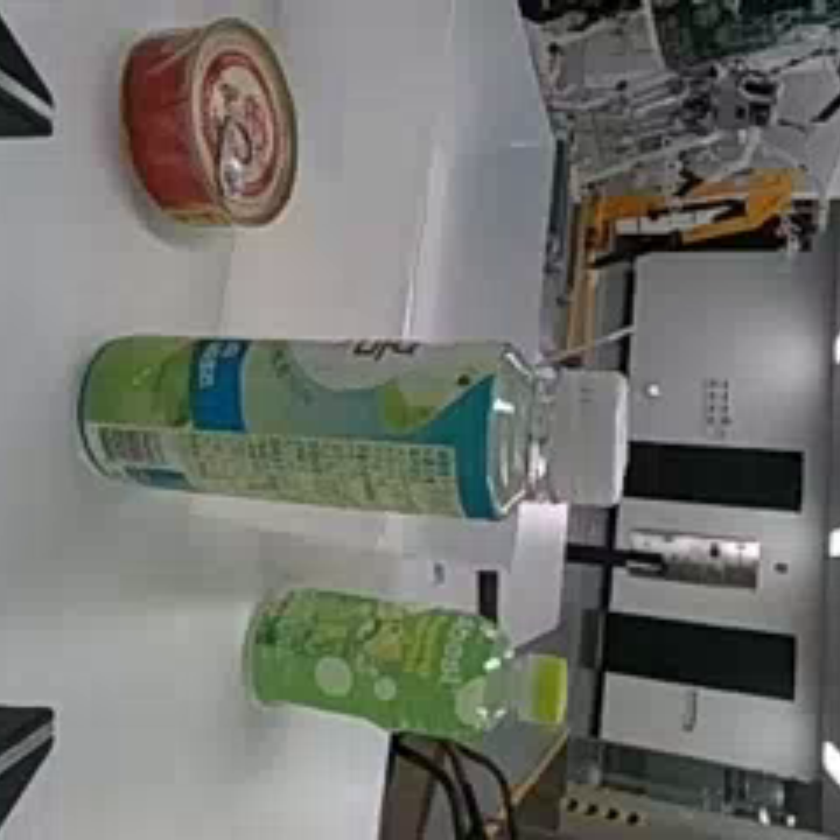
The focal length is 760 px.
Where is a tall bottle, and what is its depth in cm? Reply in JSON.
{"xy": [302, 428], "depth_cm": 24.0}
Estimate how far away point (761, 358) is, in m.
9.22
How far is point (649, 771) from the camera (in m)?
9.62
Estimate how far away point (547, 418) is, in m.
0.23
